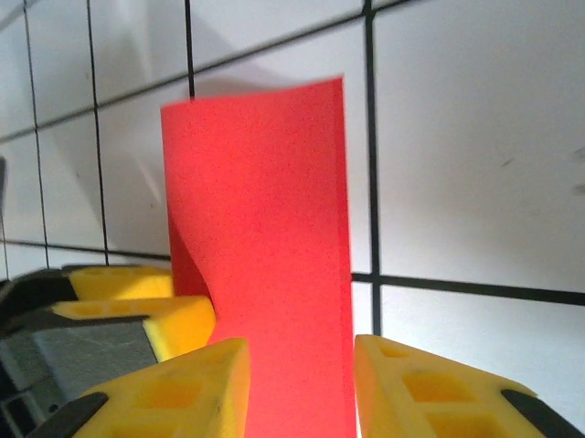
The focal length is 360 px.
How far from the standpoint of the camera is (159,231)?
216mm

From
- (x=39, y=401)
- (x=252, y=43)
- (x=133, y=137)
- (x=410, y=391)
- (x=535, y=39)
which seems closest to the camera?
(x=410, y=391)

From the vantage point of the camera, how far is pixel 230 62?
0.173 metres

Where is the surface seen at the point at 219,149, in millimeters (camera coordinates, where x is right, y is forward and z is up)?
(-34, 169, 35)

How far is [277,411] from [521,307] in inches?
4.51

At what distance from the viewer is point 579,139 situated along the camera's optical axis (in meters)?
0.101

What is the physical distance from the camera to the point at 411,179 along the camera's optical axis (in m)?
0.129

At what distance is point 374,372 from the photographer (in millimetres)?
71

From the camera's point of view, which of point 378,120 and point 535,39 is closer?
point 535,39

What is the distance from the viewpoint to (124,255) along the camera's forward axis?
24.0 cm

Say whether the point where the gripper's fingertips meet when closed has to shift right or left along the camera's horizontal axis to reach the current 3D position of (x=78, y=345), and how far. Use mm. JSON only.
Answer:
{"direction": "left", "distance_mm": 78}

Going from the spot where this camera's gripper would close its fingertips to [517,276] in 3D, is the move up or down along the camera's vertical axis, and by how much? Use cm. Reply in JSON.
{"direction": "up", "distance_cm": 1.7}

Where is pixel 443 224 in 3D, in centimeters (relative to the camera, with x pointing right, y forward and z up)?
(5.2, 12.4, -0.1)

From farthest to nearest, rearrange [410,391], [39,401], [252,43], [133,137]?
[133,137]
[252,43]
[39,401]
[410,391]

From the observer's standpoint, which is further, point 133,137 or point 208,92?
point 133,137

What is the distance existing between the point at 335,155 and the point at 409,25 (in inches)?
2.06

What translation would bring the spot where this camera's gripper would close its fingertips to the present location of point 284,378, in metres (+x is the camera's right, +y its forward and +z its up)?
(-0.005, 0.071, -0.037)

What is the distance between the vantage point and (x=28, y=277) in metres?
0.172

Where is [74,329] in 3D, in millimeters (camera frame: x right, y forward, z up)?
(-76, 125, -38)

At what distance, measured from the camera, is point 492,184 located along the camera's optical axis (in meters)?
0.114

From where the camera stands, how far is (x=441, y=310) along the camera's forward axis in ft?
0.415

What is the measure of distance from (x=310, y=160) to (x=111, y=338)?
10.2 centimetres

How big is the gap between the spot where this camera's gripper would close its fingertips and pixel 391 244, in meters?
0.061

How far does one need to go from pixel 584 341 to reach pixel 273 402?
0.124 m

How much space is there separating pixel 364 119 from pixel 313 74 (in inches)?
1.20

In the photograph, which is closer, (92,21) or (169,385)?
(169,385)
